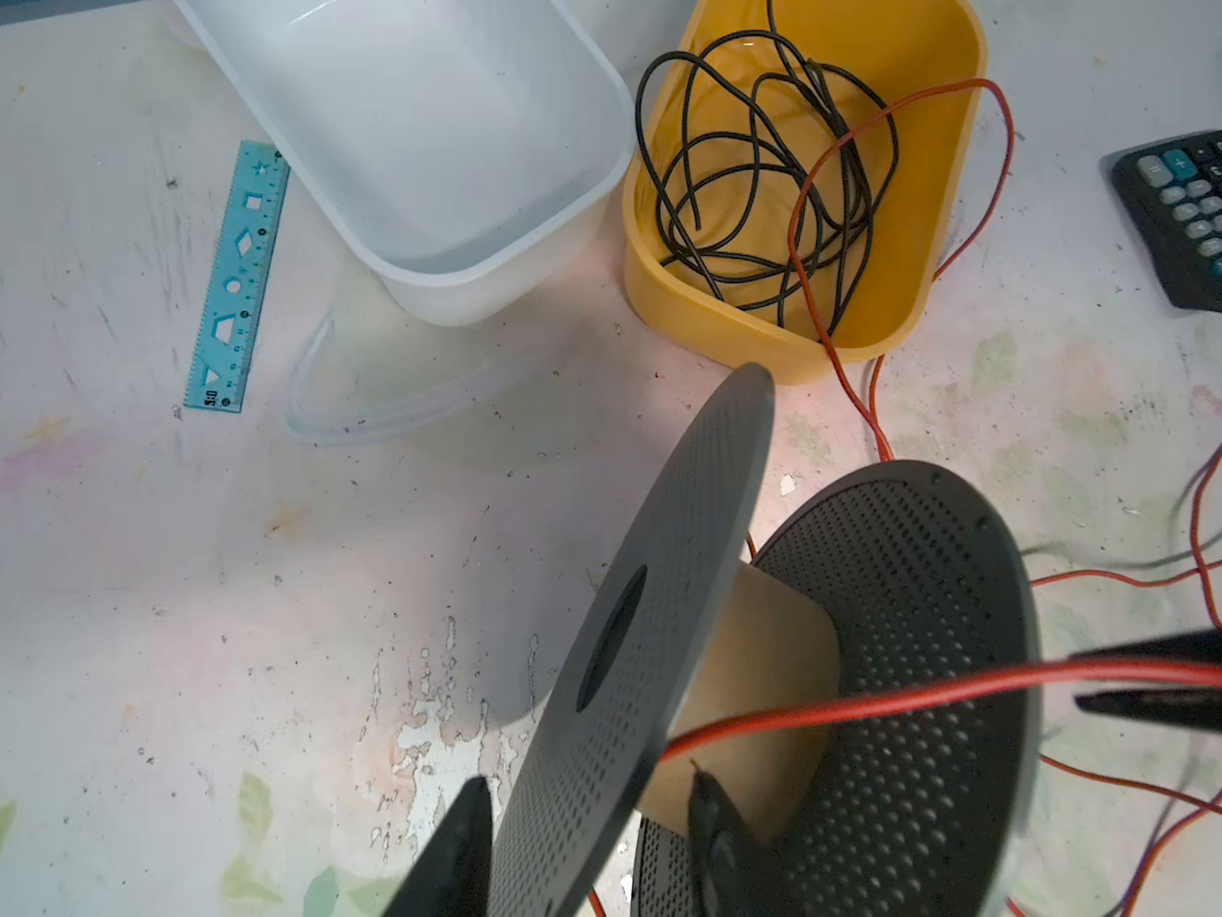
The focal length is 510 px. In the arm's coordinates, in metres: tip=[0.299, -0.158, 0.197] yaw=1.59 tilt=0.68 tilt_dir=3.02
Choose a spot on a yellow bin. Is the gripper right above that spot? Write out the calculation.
Yellow bin: pixel (908, 46)
Going straight down, the gripper lands at: (580, 796)
Gap right in the image: about 0.224 m
Gap up in the image: about 0.359 m
Image right, in the arm's axes = (cos(yaw), sin(yaw)) = (cos(1.59), sin(1.59)) = (-0.019, 1.000)
Image up, in the arm's axes = (-sin(yaw), cos(yaw)) = (-1.000, -0.019)
Move = gap right * image right + gap up * image up = 0.224 * (-0.019, 1.000) + 0.359 * (-1.000, -0.019) = (-0.363, 0.217) m
Goal = tip + move = (0.299, -0.158) + (-0.363, 0.217) = (-0.064, 0.059) m
Length of the move = sqrt((-0.363)^2 + 0.217^2) = 0.423 m
Lined up (within 0.02 m)? 0.423 >= 0.02, so no
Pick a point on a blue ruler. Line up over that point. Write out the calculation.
Blue ruler: pixel (262, 170)
Going straight down, the gripper lands at: (580, 796)
Gap right in the image: about -0.174 m
Gap up in the image: about 0.279 m
Image right, in the arm's axes = (cos(yaw), sin(yaw)) = (cos(1.59), sin(1.59)) = (-0.019, 1.000)
Image up, in the arm's axes = (-sin(yaw), cos(yaw)) = (-1.000, -0.019)
Move = gap right * image right + gap up * image up = -0.174 * (-0.019, 1.000) + 0.279 * (-1.000, -0.019) = (-0.276, -0.179) m
Goal = tip + move = (0.299, -0.158) + (-0.276, -0.179) = (0.023, -0.337) m
Length of the move = sqrt((-0.276)^2 + (-0.179)^2) = 0.329 m
Lined up already (within 0.02 m)? 0.329 >= 0.02, so no
